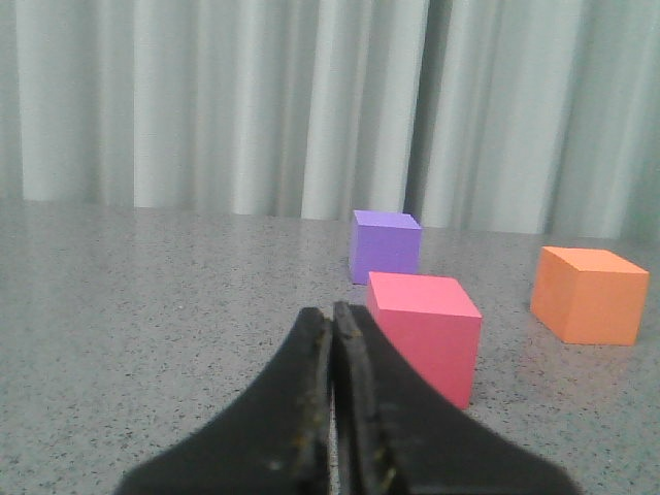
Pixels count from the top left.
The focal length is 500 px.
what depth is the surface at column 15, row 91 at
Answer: Measured from the camera, the surface at column 15, row 91 is 67.5 centimeters away.
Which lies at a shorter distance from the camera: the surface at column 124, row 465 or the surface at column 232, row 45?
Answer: In the depth comparison of the surface at column 124, row 465 and the surface at column 232, row 45, the closer one is the surface at column 124, row 465.
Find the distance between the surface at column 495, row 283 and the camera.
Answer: The camera depth at the surface at column 495, row 283 is 52.7 centimeters.
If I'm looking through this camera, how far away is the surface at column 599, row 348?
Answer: The z-distance from the camera to the surface at column 599, row 348 is 40.1 centimeters.
